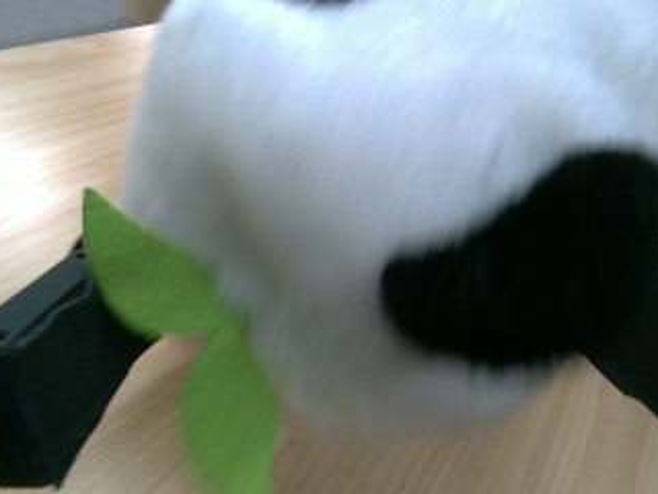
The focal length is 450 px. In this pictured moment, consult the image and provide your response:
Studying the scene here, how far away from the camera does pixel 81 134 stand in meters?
0.280

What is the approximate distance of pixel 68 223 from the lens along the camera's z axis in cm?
22.5

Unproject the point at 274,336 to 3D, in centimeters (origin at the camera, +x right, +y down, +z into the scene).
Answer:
(-1.1, 1.8, 8.7)

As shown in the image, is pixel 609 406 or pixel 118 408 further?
pixel 609 406

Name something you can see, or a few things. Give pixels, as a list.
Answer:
- green leaf (157, 278)

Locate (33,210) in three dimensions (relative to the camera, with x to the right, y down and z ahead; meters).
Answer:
(-0.154, -0.019, 0.226)

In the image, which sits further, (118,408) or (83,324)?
(118,408)

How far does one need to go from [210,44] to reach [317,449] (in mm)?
145

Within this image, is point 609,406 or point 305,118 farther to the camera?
point 609,406

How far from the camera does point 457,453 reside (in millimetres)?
178

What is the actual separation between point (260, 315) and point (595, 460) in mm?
176

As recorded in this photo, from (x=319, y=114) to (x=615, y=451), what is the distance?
20.4 centimetres

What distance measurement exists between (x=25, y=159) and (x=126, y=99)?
0.302 ft

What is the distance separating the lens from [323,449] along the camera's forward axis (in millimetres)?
169

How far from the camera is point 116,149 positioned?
275 millimetres

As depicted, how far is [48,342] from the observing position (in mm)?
65

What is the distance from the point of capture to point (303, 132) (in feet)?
0.237

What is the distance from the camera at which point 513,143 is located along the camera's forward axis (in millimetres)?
70
